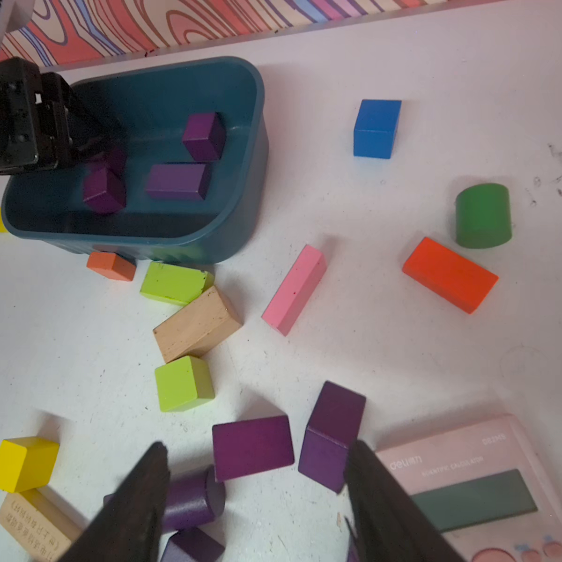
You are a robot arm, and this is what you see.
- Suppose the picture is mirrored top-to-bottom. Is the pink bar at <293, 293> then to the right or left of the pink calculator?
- left
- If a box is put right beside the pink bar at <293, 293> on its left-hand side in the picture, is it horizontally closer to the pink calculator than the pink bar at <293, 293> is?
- no
